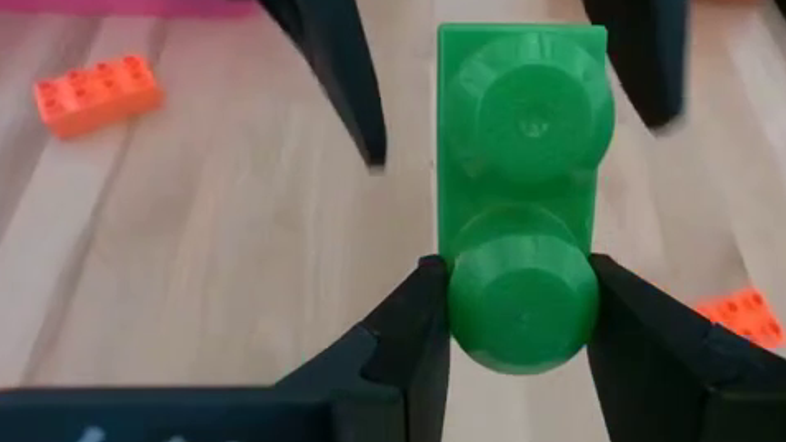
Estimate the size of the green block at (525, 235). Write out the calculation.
Real span ≈ 5.8 cm
Edge pixels: (525, 25), (525, 373)
Span in the image = 373 - 25 = 348 px
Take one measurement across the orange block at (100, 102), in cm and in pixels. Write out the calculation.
Real span ≈ 3.4 cm
Edge pixels: (90, 70), (107, 124)
Span in the image = √((107 - 90)² + (124 - 70)²) = 57 px
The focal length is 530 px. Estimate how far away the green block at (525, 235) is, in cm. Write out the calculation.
Distance from the camera = focal length × real span / span in the image = 530 × 5.8 / 348 = 8.8 cm
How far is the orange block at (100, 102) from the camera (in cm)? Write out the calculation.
Distance from the camera = focal length × real span / span in the image = 530 × 3.4 / 57 = 31.6 cm
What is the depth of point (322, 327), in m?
0.272
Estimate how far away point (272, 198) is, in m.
0.309
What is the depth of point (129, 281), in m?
0.276
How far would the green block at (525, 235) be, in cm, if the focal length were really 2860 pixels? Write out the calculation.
Distance from the camera = focal length × real span / span in the image = 2860 × 5.8 / 348 = 47.7 cm
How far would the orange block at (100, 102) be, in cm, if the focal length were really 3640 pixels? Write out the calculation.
Distance from the camera = focal length × real span / span in the image = 3640 × 3.4 / 57 = 217.1 cm
